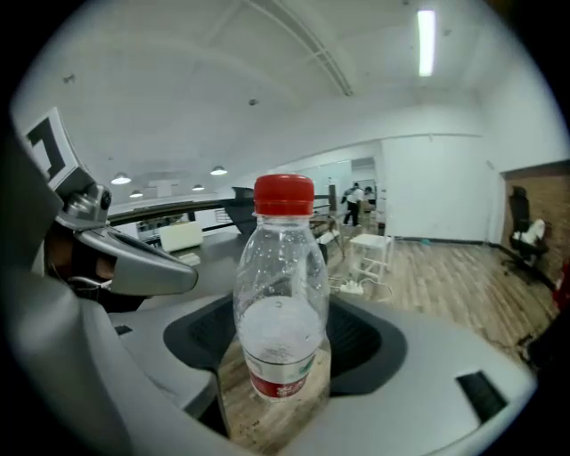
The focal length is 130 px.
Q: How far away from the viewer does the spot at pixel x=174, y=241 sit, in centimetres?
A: Its depth is about 53.4 centimetres.
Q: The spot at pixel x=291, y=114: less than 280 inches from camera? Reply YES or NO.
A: YES
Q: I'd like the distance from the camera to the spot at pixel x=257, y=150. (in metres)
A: 3.781 metres from the camera.
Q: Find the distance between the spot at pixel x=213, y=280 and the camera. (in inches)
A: Approximately 12.0 inches.
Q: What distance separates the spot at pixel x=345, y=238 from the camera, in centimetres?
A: Depth: 288.3 centimetres.
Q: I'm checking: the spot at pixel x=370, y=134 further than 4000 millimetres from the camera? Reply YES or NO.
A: NO
